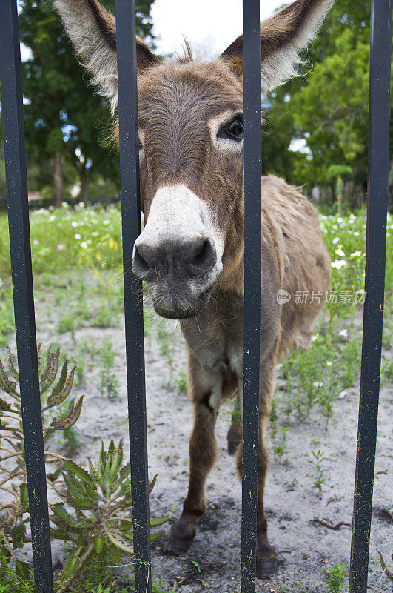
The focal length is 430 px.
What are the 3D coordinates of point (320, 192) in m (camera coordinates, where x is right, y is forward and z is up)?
(6.63, 22.69, 5.54)

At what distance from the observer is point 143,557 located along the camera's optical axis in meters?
1.34

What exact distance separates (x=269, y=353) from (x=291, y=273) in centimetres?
83

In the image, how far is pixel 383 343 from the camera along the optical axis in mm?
4363

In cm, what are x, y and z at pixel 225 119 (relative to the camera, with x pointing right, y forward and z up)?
(11, 155, 64)

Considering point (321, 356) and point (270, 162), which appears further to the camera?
point (270, 162)

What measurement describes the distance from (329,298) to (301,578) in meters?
2.84

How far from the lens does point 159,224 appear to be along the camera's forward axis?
116 centimetres

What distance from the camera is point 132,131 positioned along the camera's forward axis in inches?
46.5

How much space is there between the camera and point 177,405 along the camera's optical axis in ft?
11.3

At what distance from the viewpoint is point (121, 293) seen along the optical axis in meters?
5.73

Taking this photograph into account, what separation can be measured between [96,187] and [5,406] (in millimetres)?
42453

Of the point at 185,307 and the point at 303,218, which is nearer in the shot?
the point at 185,307

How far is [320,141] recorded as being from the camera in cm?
1995

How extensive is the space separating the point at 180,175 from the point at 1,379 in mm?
1036

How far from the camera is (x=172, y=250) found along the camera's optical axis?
1167mm

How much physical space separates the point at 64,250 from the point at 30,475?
637 cm

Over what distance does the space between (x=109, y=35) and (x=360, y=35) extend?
2263 centimetres

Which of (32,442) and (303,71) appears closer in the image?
(32,442)

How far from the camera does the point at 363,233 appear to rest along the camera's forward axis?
5.52 meters

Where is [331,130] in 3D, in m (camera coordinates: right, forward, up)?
(6.27, 19.69, 7.65)

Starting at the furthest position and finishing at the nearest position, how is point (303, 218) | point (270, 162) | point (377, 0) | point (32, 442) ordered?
point (270, 162), point (303, 218), point (32, 442), point (377, 0)

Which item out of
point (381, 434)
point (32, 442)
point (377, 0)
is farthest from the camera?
point (381, 434)
